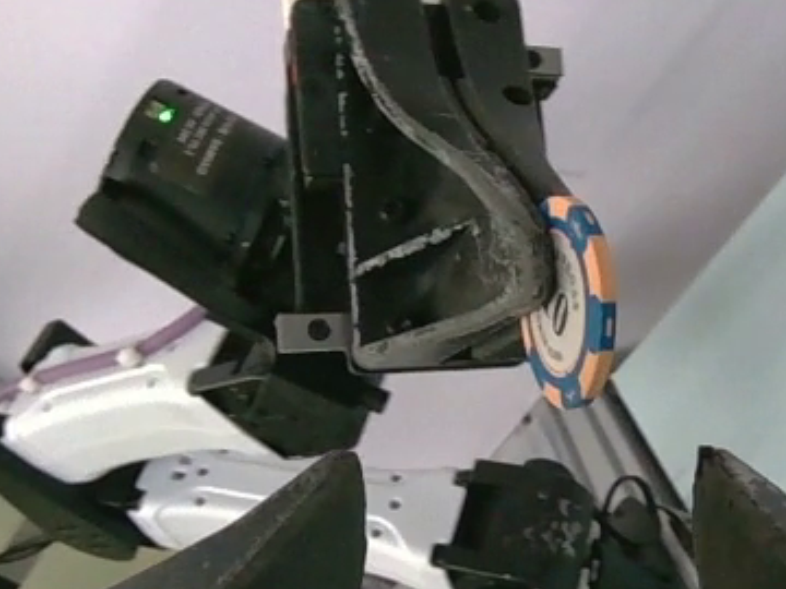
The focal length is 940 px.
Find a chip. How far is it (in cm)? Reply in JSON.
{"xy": [573, 323], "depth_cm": 17.3}
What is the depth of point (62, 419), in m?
0.47
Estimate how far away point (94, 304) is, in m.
0.75
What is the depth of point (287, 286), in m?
0.33
